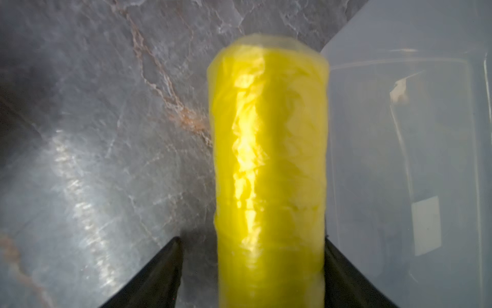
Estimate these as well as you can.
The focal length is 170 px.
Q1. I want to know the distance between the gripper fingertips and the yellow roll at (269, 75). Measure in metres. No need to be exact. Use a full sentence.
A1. The yellow roll at (269, 75) is located 0.08m from the end effector's fingertips.

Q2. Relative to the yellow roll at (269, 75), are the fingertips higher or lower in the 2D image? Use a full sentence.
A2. The fingertips are lower in the 2D image.

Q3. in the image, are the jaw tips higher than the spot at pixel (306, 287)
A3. Yes.

